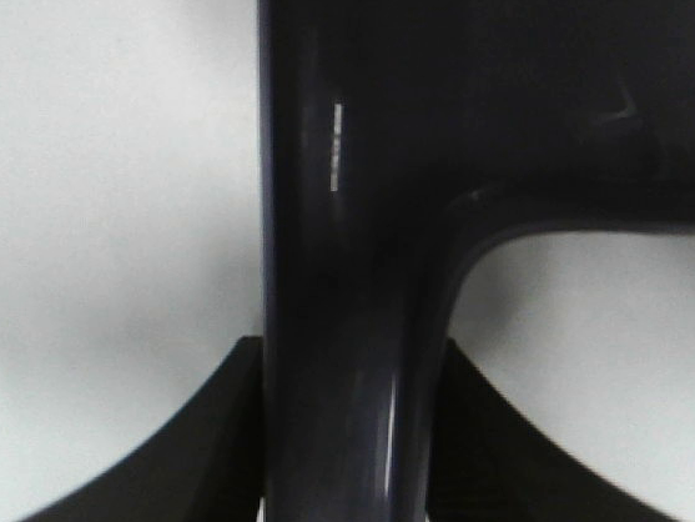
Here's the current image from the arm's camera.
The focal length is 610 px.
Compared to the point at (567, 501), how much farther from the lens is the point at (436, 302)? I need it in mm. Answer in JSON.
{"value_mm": 47}
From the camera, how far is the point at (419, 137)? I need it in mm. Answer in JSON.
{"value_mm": 108}
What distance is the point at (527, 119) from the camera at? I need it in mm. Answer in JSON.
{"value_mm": 109}
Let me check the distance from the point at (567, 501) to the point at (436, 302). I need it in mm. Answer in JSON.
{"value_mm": 51}
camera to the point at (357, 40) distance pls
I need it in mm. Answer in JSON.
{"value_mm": 102}
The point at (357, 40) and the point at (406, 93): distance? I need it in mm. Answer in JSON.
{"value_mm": 12}
